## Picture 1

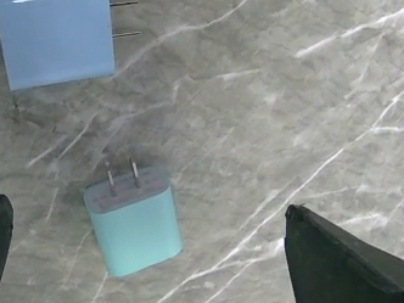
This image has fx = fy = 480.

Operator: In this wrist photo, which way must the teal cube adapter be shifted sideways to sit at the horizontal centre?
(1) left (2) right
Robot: 2
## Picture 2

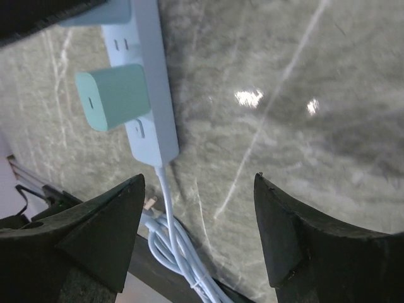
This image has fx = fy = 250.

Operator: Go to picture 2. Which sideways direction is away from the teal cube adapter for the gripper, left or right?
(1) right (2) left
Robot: 1
